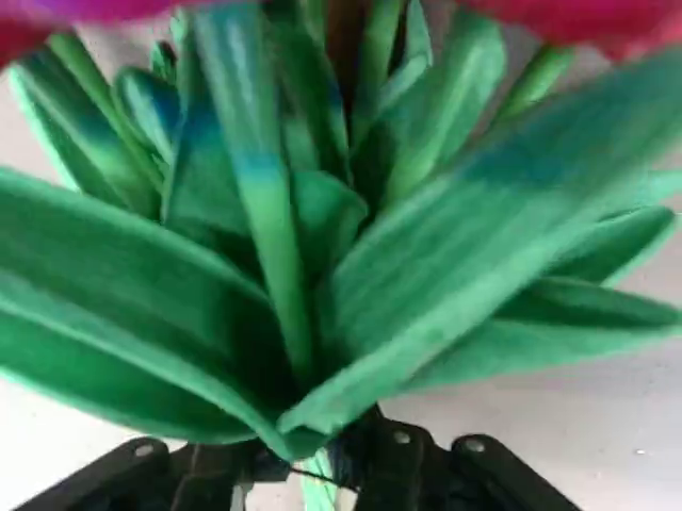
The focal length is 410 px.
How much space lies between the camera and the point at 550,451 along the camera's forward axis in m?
0.18

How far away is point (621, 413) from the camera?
0.16m

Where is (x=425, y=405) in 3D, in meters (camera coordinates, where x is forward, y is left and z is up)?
(0.178, -0.035, -0.063)

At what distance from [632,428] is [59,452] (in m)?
0.31

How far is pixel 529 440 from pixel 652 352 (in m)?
0.07

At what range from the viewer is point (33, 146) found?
136mm

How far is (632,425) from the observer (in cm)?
16.4

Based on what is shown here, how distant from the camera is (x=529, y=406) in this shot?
0.17 metres

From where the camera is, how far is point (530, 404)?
16.5 centimetres

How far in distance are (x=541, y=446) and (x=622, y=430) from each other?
0.107 feet

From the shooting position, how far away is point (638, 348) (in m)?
0.14

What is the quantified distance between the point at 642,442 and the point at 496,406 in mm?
62

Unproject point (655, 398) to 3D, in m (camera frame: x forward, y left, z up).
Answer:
(0.153, -0.117, -0.052)

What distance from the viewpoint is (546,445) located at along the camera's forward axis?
7.08 inches

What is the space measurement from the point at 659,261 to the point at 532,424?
8.6 centimetres

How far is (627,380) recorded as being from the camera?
0.493 ft

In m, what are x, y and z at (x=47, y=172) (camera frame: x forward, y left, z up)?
(0.140, 0.102, 0.030)

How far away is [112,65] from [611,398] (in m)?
0.21
